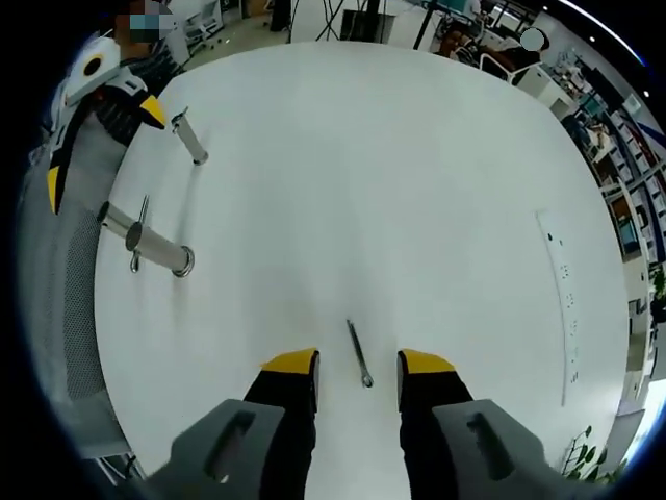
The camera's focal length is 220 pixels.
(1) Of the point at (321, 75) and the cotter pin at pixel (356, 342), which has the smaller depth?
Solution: cotter pin at pixel (356, 342)
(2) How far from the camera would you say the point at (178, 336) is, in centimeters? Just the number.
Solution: 13.0
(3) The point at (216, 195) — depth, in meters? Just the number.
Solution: 0.168
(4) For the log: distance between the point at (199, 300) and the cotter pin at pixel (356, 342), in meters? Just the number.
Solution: 0.124
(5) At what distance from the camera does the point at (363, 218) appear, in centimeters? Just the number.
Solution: 17.5
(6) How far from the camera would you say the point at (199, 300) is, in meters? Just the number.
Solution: 0.141
